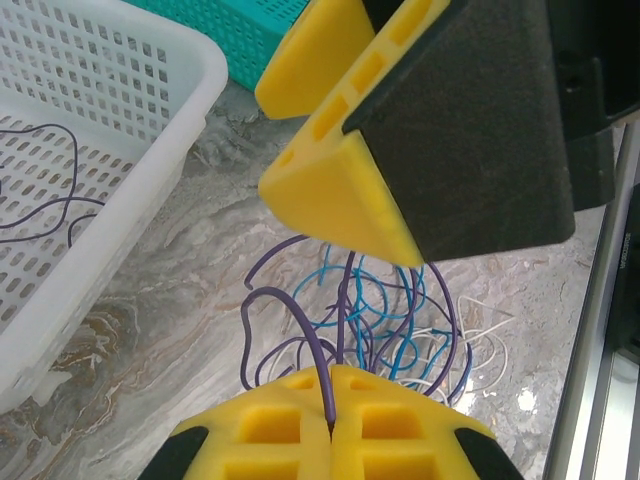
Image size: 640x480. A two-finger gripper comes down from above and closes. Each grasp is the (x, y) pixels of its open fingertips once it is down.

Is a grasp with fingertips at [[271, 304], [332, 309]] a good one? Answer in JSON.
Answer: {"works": false, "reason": "misses"}

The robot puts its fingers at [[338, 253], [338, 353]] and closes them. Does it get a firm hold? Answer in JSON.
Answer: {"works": false, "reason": "blocked"}

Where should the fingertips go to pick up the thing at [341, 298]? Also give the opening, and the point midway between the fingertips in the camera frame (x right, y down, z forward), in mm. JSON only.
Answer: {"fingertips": [[316, 298], [367, 303]], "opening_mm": 37, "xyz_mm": [13, 43, 283]}

